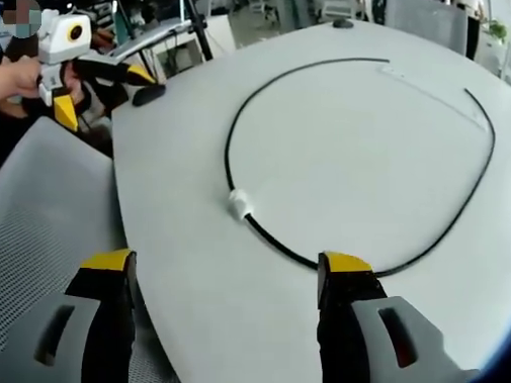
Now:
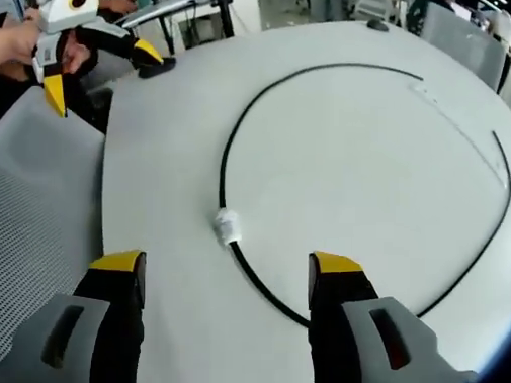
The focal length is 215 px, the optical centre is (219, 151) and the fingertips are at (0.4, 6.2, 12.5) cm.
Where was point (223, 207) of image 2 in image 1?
[233, 189]
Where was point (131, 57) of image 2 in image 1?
[125, 81]
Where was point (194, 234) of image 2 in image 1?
[212, 217]
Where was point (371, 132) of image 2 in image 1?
[349, 113]
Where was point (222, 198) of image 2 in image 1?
[230, 182]
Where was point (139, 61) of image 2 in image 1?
[134, 84]
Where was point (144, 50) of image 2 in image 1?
[137, 73]
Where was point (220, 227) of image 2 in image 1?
[233, 205]
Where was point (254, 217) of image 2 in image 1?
[263, 197]
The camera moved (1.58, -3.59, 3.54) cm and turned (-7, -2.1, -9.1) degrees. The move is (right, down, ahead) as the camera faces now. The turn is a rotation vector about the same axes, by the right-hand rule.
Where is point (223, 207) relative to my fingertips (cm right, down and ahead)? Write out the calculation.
In image 1: (233, 189)
Lens distortion: small
With the camera's turn undone = (233, 189) rotated by (7, 2.1, 9.1) degrees = (237, 165)
Disparity in y = 165 − 207 = -42 px
Pixels from centre = 165 − 151 = 14 px
Depth = (focal length × move down − pixels from centre × move ahead) ÷ disparity = (215 × (-3.59) − 14 × 3.54) ÷ (-42) = (-771.85 − 49.56) ÷ (-42) = -821.41 ÷ (-42) = 19.6 cm
Right of the camera ≈ 0.4 cm
Down from the camera ≈ 5.3 cm
Offset = (right, down, depth) − fingertips = (0.4, 5.3, 19.6) − (0.4, 6.2, 12.5) = (0.0, -0.9, 7.1) cm
Between the fingers? no
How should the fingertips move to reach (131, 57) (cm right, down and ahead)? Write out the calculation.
In image 1: (125, 81)
Lens distortion: too large to triangulate
Estimated depth ≈ 24.7 cm
Right of the camera ≈ -11.7 cm
Down from the camera ≈ -12.5 cm
Offset = (right, down, depth) − fingertips = (-11.7, -12.5, 24.7) − (0.4, 6.2, 12.5) = (-12.1, -18.7, 12.2) cm
Between the fingers? no
